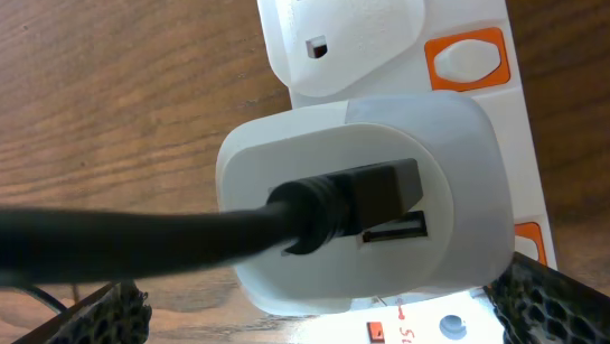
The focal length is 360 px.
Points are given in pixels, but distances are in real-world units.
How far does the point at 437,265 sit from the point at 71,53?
200 mm

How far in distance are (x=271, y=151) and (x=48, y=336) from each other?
5.5 cm

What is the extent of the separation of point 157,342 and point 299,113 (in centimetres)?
15.4

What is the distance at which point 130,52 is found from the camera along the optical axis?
0.170m

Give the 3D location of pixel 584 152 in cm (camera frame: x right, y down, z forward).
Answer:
(8.7, -0.6, 11.2)

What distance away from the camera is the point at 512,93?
98 mm

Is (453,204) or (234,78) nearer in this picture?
(453,204)

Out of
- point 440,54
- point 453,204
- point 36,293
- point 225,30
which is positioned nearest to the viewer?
point 453,204

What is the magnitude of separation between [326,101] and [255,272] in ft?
0.176

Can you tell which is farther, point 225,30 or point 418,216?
point 225,30

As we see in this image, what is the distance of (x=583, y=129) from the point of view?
0.111 metres

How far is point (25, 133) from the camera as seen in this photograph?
0.200 meters

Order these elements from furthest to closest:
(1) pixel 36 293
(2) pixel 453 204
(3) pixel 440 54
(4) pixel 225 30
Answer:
(1) pixel 36 293
(4) pixel 225 30
(3) pixel 440 54
(2) pixel 453 204

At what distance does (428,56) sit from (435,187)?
4.5cm

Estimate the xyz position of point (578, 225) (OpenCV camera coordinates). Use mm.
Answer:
(87, 17, 115)

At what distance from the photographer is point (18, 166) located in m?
0.205

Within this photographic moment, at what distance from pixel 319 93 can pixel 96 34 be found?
133mm

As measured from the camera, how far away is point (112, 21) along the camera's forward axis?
6.79 inches

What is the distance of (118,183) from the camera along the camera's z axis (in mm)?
180

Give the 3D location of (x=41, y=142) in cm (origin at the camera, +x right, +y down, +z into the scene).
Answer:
(-14.4, -1.6, 19.6)

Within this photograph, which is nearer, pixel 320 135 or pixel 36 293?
pixel 320 135

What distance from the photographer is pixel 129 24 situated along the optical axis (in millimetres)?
169

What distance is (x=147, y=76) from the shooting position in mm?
168
